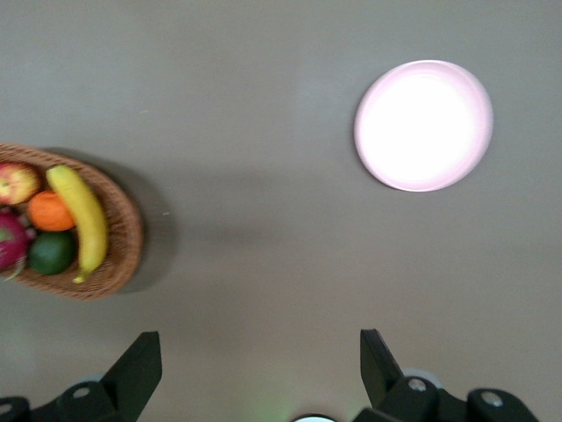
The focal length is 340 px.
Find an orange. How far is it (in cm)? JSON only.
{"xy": [47, 211], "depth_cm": 55.1}
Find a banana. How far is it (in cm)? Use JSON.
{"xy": [65, 180], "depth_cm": 51.9}
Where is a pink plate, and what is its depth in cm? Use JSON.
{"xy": [424, 119], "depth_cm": 53.2}
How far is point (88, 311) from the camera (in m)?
0.68
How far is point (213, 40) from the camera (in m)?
0.54
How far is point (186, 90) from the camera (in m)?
0.56
